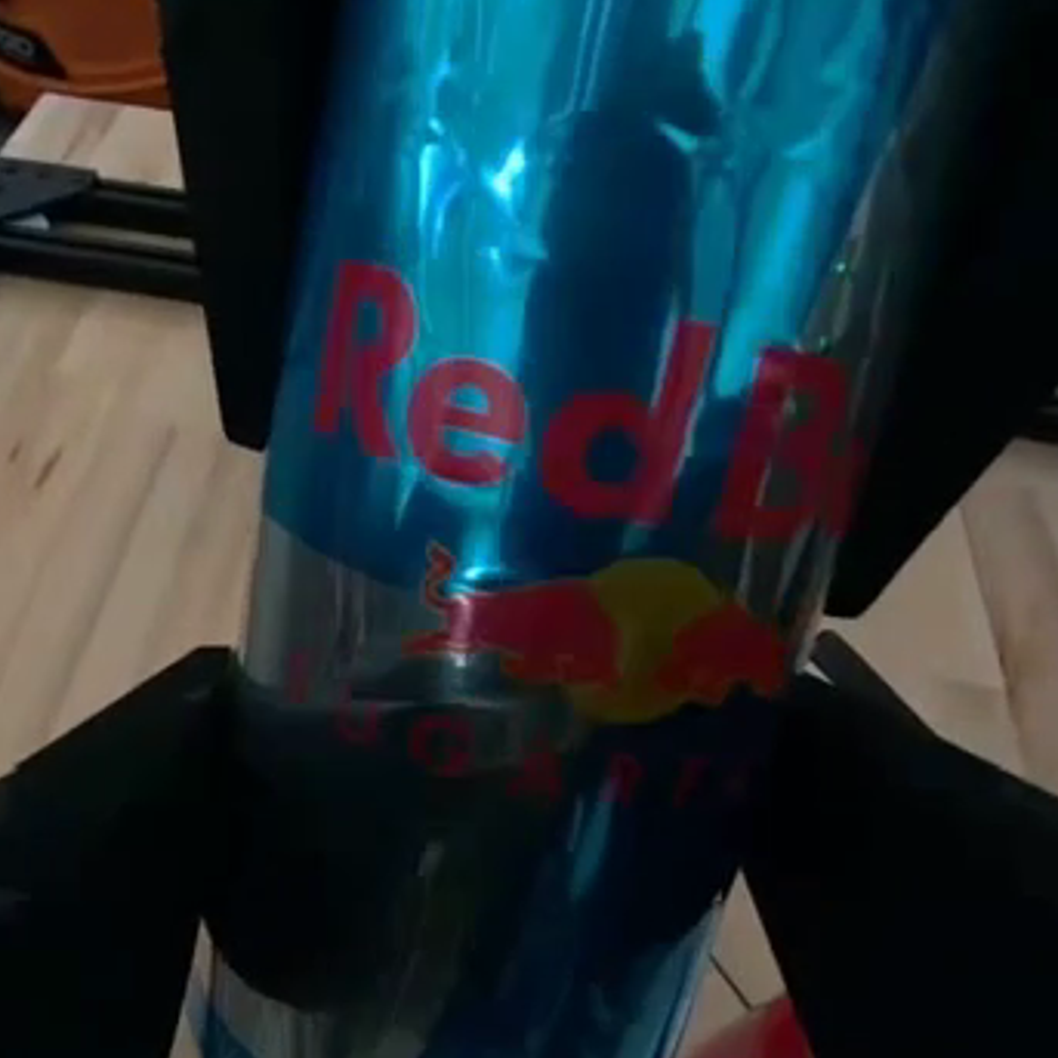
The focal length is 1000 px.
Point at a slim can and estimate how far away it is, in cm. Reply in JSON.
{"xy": [627, 165], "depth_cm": 6.3}
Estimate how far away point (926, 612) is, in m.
0.458
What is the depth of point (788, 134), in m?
0.062
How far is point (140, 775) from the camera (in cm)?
7.5
